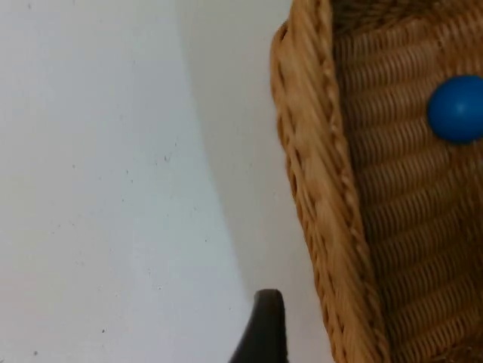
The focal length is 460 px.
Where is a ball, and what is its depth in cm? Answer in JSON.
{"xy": [459, 109], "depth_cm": 31.6}
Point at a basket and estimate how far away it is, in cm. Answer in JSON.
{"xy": [317, 189], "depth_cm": 24.2}
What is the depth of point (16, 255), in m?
0.22
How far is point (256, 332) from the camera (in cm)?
9.1
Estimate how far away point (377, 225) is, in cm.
30.8
